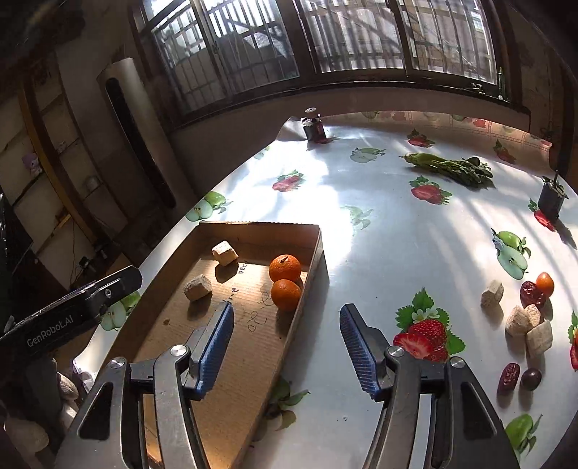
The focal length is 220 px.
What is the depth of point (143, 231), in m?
1.283
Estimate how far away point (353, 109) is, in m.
1.001
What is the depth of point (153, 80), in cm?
125.5
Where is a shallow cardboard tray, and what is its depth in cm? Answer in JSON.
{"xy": [163, 319], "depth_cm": 25.6}
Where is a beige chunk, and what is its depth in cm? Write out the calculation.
Pixel: (223, 253)
Edge pixels: (218, 244), (230, 262)
Apparent span = sqrt((230 - 218)^2 + (262 - 244)^2) = 22 px
Physical span: about 2.9 cm
Distance from the camera = focal length * physical span / apparent span = 220 * 2.9 / 22 = 29.0 cm
